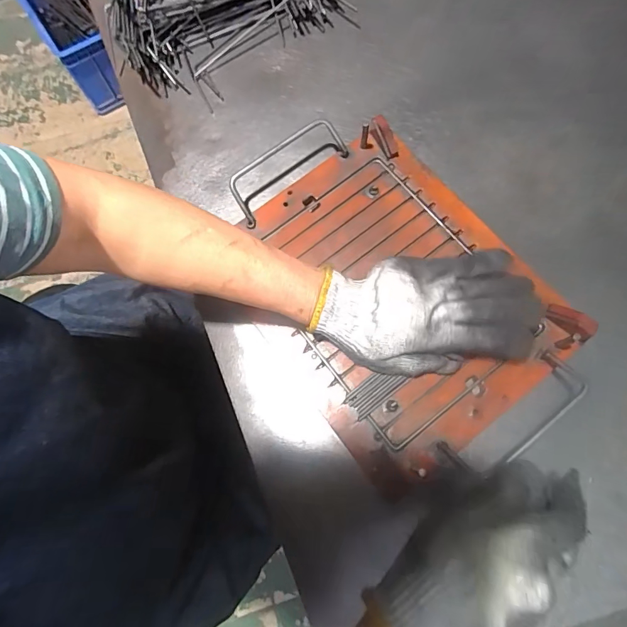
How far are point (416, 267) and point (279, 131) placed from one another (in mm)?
244

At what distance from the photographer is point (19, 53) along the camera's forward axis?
1.441m

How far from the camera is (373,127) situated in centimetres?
43.6

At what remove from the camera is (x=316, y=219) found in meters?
0.428

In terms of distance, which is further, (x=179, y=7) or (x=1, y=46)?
(x=1, y=46)

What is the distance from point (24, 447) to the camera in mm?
207

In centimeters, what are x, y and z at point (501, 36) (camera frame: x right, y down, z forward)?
(23.0, -34.0, 49.9)

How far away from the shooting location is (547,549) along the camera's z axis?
0.242 metres

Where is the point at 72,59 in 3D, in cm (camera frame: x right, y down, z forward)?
(-70.5, -74.2, 119.1)

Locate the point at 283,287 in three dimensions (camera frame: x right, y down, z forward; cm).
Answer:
(-2.5, -2.1, 33.5)

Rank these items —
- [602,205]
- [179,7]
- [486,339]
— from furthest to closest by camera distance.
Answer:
[179,7]
[602,205]
[486,339]

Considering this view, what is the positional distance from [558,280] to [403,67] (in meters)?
0.306

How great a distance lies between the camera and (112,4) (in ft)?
1.560

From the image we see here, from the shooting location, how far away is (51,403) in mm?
233

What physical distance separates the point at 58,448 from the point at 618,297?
0.489 metres

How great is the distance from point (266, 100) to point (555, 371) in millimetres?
432

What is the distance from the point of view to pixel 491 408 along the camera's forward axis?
36.7cm

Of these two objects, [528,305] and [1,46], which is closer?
[528,305]

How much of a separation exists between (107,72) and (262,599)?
1539mm

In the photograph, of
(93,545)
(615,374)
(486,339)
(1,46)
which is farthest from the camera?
(1,46)

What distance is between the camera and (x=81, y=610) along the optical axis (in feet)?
0.672

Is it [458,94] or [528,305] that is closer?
[528,305]

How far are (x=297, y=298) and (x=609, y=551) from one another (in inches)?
13.17
